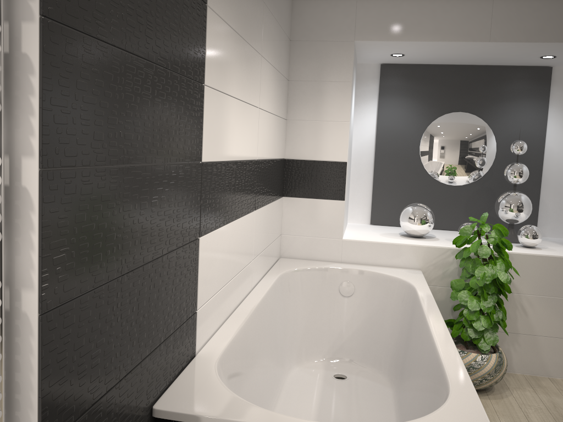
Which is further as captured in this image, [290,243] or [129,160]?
[290,243]

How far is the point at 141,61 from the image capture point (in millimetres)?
1269

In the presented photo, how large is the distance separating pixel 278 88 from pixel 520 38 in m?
1.63

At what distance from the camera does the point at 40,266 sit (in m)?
0.93

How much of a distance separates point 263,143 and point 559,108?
2669 millimetres

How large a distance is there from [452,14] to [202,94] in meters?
2.26

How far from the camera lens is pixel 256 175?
268cm

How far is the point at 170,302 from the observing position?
5.15ft

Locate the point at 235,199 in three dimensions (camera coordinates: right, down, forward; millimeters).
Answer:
(-214, 20, 2275)

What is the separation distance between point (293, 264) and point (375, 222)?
116 centimetres

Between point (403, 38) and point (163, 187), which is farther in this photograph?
point (403, 38)

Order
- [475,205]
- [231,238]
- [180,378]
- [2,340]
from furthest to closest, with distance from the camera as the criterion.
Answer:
[475,205]
[231,238]
[180,378]
[2,340]

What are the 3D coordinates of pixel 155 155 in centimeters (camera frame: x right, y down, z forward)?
(-36, -11, 139)

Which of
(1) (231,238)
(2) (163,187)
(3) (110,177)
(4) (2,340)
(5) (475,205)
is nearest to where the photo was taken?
(4) (2,340)

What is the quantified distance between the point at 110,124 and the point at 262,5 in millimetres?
1671

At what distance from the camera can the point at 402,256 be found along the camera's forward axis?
3450 millimetres

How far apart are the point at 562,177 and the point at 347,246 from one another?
1.96 m

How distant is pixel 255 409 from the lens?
1.48 metres

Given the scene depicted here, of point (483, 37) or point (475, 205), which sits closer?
point (483, 37)

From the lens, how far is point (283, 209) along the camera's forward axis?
357cm

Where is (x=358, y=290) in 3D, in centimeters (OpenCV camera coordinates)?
(53, 66, 335)

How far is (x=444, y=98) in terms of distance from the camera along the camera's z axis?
409 cm

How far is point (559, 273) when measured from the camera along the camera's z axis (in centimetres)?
328
